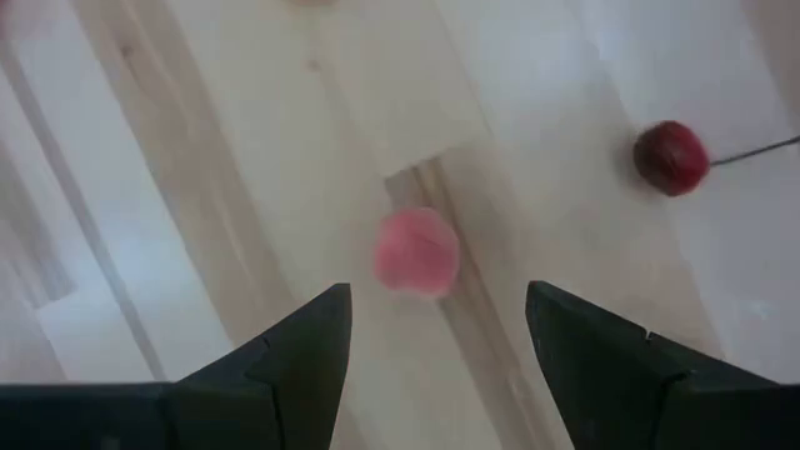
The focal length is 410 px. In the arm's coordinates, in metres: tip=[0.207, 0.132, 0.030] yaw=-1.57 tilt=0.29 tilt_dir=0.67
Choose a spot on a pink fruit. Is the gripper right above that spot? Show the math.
Pink fruit: pixel (416, 250)
Where the gripper would land: (448, 270)
Gap right in the picture: about -0.010 m
Gap up in the picture: about 0.007 m
Picture right, in the arm's axes = (cos(yaw), sin(yaw)) = (cos(-1.57), sin(-1.57)) = (0.001, -1.000)
Picture up, in the arm's axes = (-sin(yaw), cos(yaw)) = (1.000, 0.001)
Move = gap right * picture right + gap up * picture up = -0.010 * (0.001, -1.000) + 0.007 * (1.000, 0.001) = (0.007, 0.010) m
Goal = tip + move = (0.207, 0.132) + (0.007, 0.010) = (0.214, 0.142) m
Distance to move = sqrt(0.007^2 + 0.010^2) = 0.012 m
Lined up (within 0.02 m)? 0.012 < 0.02, so yes
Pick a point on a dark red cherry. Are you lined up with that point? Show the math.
Dark red cherry: pixel (671, 158)
Where the gripper would land: (448, 270)
Gap right in the picture: about 0.067 m
Gap up in the picture: about 0.037 m
Picture right, in the arm's axes = (cos(yaw), sin(yaw)) = (cos(-1.57), sin(-1.57)) = (0.001, -1.000)
Picture up, in the arm's axes = (-sin(yaw), cos(yaw)) = (1.000, 0.001)
Move = gap right * picture right + gap up * picture up = 0.067 * (0.001, -1.000) + 0.037 * (1.000, 0.001) = (0.037, -0.067) m
Goal = tip + move = (0.207, 0.132) + (0.037, -0.067) = (0.244, 0.065) m
Distance to move = sqrt(0.037^2 + (-0.067)^2) = 0.077 m
Lined up (within 0.02 m)? 0.077 >= 0.02, so no
